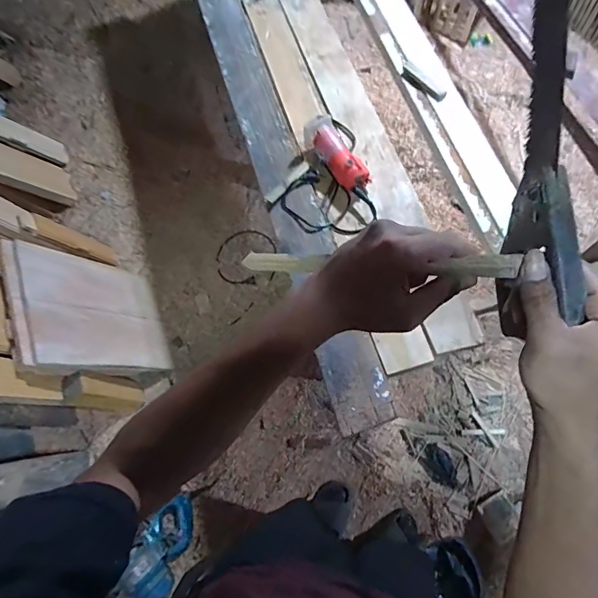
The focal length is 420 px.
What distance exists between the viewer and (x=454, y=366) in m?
1.41

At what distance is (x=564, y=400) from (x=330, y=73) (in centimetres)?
129.0

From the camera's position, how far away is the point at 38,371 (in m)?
1.19

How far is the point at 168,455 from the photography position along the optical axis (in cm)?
35.8

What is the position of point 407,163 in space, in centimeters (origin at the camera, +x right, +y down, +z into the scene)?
(42.6, -52.2, 159.6)

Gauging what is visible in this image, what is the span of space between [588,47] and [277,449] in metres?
2.42

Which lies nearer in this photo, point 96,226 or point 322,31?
point 322,31

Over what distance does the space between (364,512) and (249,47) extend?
1.54m

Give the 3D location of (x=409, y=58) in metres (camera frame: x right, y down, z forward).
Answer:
(0.357, -0.767, 1.324)

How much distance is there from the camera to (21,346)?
114.6 cm

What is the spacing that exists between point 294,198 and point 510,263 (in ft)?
2.86

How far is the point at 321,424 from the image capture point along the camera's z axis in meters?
1.40

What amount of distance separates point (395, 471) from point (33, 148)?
1.98 metres

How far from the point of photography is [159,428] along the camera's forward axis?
1.158 feet

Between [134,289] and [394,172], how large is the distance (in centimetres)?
99.2

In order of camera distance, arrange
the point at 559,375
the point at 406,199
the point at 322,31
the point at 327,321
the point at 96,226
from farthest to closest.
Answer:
the point at 96,226, the point at 322,31, the point at 406,199, the point at 327,321, the point at 559,375

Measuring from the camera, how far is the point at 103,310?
142.5 cm

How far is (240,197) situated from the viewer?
6.138 ft

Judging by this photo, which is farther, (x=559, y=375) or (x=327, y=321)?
(x=327, y=321)

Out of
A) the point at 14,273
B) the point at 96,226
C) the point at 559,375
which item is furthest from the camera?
the point at 96,226

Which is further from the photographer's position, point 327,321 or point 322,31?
point 322,31

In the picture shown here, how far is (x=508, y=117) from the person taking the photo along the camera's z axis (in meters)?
1.90

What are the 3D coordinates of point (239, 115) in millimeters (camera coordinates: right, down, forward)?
(-169, -541, 1271)
